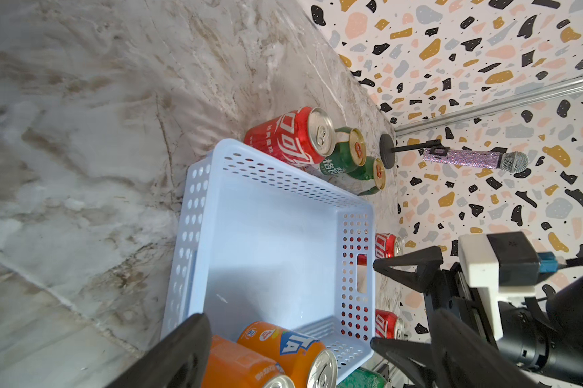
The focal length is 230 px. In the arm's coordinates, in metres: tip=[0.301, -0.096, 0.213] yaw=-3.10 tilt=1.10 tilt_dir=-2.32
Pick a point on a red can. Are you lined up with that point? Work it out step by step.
Red can: at (295, 138)
Spot straight below the gripper: (143, 281)
Gap right in the picture ≈ 0.088 m
Gap up in the picture ≈ 0.136 m
Picture right, in the arm's axes = (cos(yaw), sin(yaw)) = (cos(-3.10), sin(-3.10)) = (-0.999, -0.042)
Picture up, in the arm's axes = (-sin(yaw), cos(yaw)) = (0.042, -0.999)
Move = gap right × picture right + gap up × picture up = 0.088 × (-0.999, -0.042) + 0.136 × (0.042, -0.999) = (-0.082, -0.140) m
Goal = tip + move = (0.301, -0.096) + (-0.082, -0.140) = (0.219, -0.236) m
Distance to move = √((-0.082)² + (-0.140)²) = 0.162 m
Lined up (within 0.02 m)? 0.162 ≥ 0.02, so no
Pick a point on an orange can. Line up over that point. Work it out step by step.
Orange can: at (301, 355)
Spot straight below the gripper: (143, 281)
Gap right in the picture ≈ 0.109 m
Gap up in the picture ≈ -0.070 m
Picture right, in the arm's axes = (cos(yaw), sin(yaw)) = (cos(-3.10), sin(-3.10)) = (-0.999, -0.042)
Picture up, in the arm's axes = (-sin(yaw), cos(yaw)) = (0.042, -0.999)
Move = gap right × picture right + gap up × picture up = 0.109 × (-0.999, -0.042) + (-0.070) × (0.042, -0.999) = (-0.112, 0.065) m
Goal = tip + move = (0.301, -0.096) + (-0.112, 0.065) = (0.189, -0.031) m
Distance to move = √((-0.112)² + 0.065²) = 0.129 m
Lined up before moving (within 0.02 m)? 0.129 ≥ 0.02, so no
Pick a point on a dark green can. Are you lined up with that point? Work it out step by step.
Dark green can: at (347, 157)
Spot straight below the gripper: (143, 281)
Gap right in the picture ≈ 0.186 m
Gap up in the picture ≈ 0.142 m
Picture right, in the arm's axes = (cos(yaw), sin(yaw)) = (cos(-3.10), sin(-3.10)) = (-0.999, -0.042)
Picture up, in the arm's axes = (-sin(yaw), cos(yaw)) = (0.042, -0.999)
Move = gap right × picture right + gap up × picture up = 0.186 × (-0.999, -0.042) + 0.142 × (0.042, -0.999) = (-0.180, -0.150) m
Goal = tip + move = (0.301, -0.096) + (-0.180, -0.150) = (0.121, -0.246) m
Distance to move = √((-0.180)² + (-0.150)²) = 0.234 m
Lined up (within 0.02 m)? 0.234 ≥ 0.02, so no
